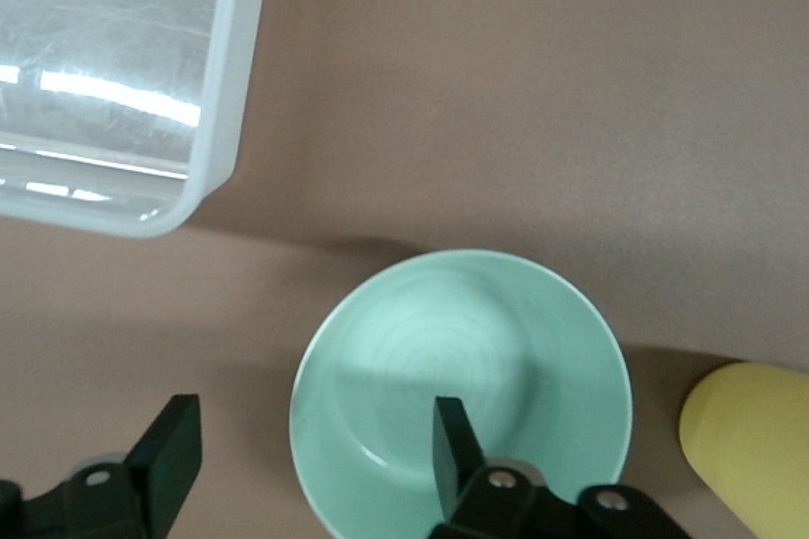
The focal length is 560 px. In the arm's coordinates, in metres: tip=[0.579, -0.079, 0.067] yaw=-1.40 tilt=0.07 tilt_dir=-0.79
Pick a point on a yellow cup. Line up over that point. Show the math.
Yellow cup: at (744, 430)
Where the gripper would land: (316, 392)
Offset right in the picture ~ 0.157 m
Offset up in the picture ~ -0.016 m
Picture right, in the arm's axes = (cos(yaw), sin(yaw)) = (cos(-1.40), sin(-1.40)) = (0.170, -0.985)
Picture up, in the arm's axes = (-sin(yaw), cos(yaw)) = (0.985, 0.170)
Move = offset right * picture right + offset up * picture up = 0.157 * (0.170, -0.985) + (-0.016) * (0.985, 0.170) = (0.011, -0.157) m
Goal = tip + move = (0.579, -0.079) + (0.011, -0.157) = (0.590, -0.236) m
Distance to move = sqrt(0.011**2 + (-0.157)**2) = 0.157 m
Lined up to begin with (within 0.02 m)? 0.157 >= 0.02, so no
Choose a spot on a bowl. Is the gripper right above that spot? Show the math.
Bowl: at (480, 326)
Where the gripper would land: (316, 392)
Offset right in the picture ~ 0.066 m
Offset up in the picture ~ 0.019 m
Picture right, in the arm's axes = (cos(yaw), sin(yaw)) = (cos(-1.40), sin(-1.40)) = (0.170, -0.985)
Picture up, in the arm's axes = (-sin(yaw), cos(yaw)) = (0.985, 0.170)
Move = offset right * picture right + offset up * picture up = 0.066 * (0.170, -0.985) + 0.019 * (0.985, 0.170) = (0.030, -0.062) m
Goal = tip + move = (0.579, -0.079) + (0.030, -0.062) = (0.609, -0.141) m
Distance to move = sqrt(0.030**2 + (-0.062)**2) = 0.069 m
Lined up (within 0.02 m)? 0.069 >= 0.02, so no
